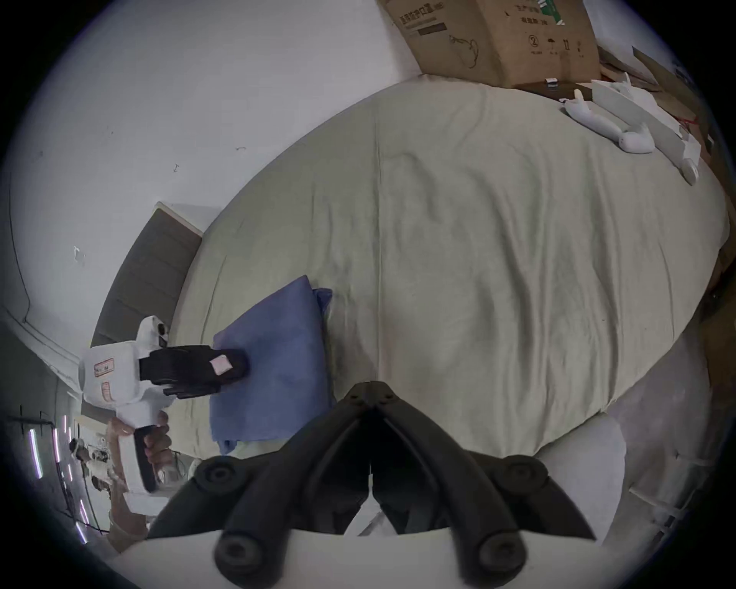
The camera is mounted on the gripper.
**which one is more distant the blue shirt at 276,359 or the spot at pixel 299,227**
the spot at pixel 299,227

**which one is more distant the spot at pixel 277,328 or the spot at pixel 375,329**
the spot at pixel 277,328

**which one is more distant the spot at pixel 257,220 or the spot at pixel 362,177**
the spot at pixel 257,220

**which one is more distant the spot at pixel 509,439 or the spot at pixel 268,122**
the spot at pixel 268,122

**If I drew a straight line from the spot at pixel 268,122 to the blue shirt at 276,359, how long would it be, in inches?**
41.2 in

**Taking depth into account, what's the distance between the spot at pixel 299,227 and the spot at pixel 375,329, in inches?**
10.2 in

